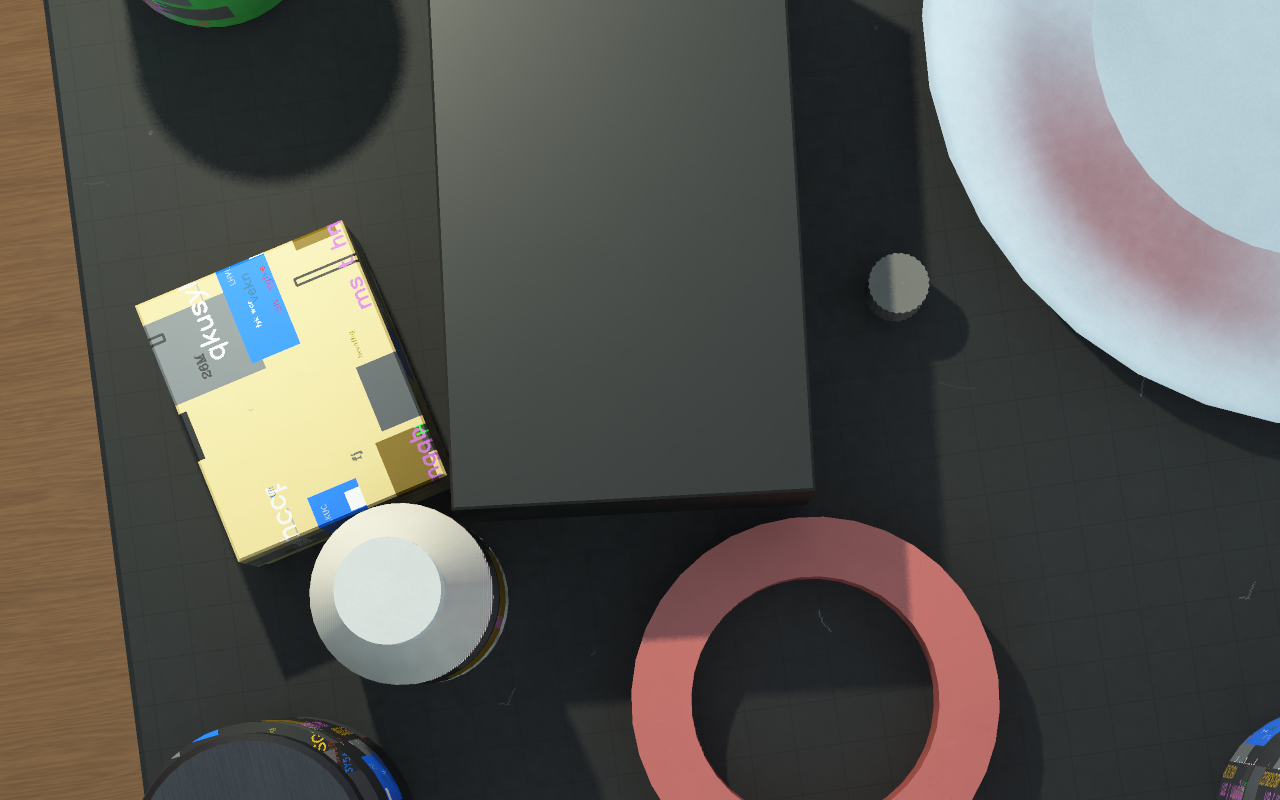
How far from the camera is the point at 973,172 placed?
965mm

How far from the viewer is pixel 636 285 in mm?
910

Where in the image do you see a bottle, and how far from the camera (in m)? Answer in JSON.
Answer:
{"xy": [408, 596], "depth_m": 0.862}

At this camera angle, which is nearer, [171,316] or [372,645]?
[372,645]

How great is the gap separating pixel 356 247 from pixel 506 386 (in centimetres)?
8.3

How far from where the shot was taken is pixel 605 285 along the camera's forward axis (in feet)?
2.985

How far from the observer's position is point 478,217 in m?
0.912

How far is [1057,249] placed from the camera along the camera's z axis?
0.967 metres

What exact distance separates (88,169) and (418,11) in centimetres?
11.7

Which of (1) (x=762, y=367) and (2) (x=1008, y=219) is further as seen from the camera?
(2) (x=1008, y=219)

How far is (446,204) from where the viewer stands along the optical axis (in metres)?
0.913

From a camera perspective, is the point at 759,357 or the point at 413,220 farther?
the point at 413,220

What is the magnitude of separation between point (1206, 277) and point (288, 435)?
0.953 feet

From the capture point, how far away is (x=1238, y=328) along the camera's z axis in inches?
38.11

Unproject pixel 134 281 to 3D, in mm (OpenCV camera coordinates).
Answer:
(-161, -38, 990)

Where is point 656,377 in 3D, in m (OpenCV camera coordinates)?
(0.005, -0.007, 0.907)

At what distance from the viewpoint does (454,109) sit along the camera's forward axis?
915 mm

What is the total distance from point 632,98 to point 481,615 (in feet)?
0.520

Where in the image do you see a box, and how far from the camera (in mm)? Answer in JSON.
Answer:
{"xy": [295, 394], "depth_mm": 937}
